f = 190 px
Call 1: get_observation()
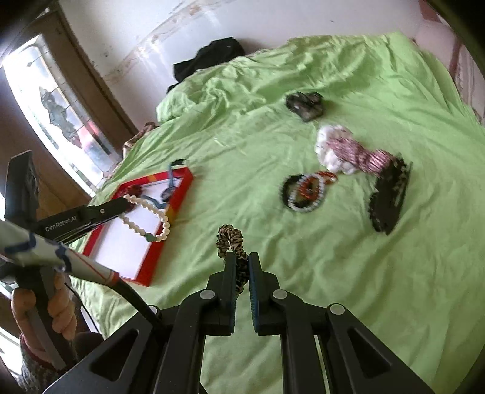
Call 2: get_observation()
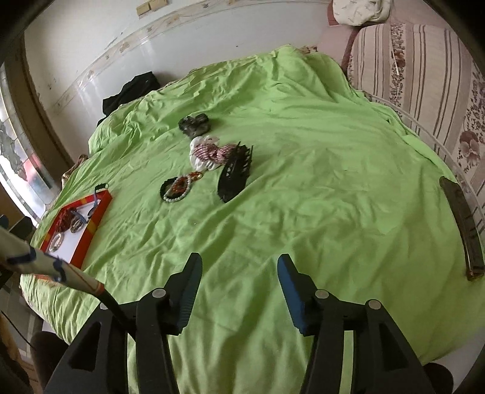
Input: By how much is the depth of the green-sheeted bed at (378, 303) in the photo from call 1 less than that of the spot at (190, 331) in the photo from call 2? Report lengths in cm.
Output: 3.2
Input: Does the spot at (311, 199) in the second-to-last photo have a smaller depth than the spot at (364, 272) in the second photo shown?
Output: no
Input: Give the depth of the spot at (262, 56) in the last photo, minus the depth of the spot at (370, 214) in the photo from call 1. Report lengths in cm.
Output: 30.4
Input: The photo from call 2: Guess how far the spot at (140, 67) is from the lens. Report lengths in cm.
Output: 65.5
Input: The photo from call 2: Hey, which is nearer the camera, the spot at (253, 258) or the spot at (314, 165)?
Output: spot at (253, 258)
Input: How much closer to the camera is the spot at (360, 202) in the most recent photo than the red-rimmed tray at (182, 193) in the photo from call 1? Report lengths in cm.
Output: 14.4
